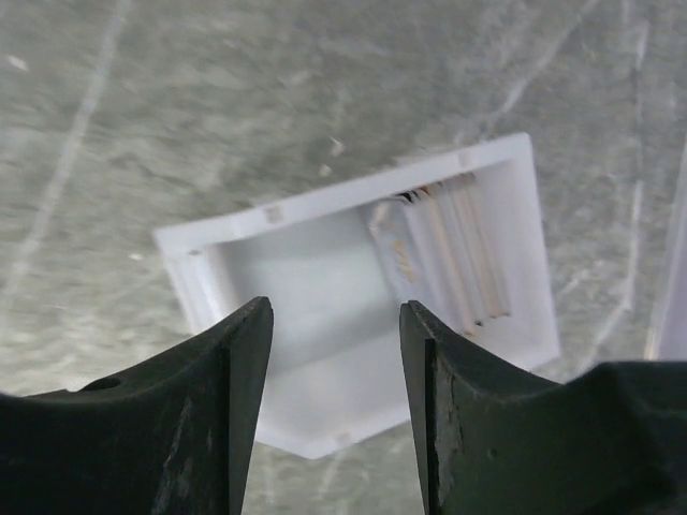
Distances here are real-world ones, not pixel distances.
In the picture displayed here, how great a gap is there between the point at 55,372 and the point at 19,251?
7.0 cm

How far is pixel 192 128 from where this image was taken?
0.230 meters

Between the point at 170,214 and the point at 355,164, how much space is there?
0.111 metres

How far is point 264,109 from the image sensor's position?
0.238 meters

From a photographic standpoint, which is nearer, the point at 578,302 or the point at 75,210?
the point at 75,210

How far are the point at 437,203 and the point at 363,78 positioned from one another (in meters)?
0.093

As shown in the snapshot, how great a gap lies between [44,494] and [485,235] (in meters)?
0.208

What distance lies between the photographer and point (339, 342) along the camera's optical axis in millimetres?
276

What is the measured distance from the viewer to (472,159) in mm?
190

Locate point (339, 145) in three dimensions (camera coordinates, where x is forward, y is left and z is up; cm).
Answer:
(25.3, 0.7, 6.5)

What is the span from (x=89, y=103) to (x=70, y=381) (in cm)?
15.4

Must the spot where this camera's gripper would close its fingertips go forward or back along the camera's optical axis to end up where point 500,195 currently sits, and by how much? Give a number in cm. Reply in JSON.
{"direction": "forward", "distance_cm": 6.7}

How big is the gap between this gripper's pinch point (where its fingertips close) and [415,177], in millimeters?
69

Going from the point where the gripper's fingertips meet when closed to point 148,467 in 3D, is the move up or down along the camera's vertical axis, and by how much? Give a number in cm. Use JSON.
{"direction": "down", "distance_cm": 1.7}

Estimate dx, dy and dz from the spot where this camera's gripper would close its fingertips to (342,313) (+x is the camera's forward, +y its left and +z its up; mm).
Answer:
(123, 2, -21)

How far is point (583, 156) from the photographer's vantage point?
0.978 feet

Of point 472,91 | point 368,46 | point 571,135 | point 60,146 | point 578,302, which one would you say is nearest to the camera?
point 60,146

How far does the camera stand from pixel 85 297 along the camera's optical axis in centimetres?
23.2

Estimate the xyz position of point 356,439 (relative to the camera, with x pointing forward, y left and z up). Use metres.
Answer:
(0.201, -0.003, -0.088)

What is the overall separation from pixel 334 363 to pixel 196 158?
0.152 m

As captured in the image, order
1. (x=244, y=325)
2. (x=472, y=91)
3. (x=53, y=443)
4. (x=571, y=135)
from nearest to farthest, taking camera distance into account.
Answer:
(x=53, y=443) < (x=244, y=325) < (x=472, y=91) < (x=571, y=135)

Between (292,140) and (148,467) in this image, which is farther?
(292,140)

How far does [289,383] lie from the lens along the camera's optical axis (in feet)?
0.892

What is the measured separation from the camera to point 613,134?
11.87 inches

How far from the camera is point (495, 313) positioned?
0.784 ft

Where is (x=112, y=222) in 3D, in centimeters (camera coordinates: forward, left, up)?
(22.8, 13.1, 1.7)

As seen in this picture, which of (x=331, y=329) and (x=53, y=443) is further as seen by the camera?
(x=331, y=329)
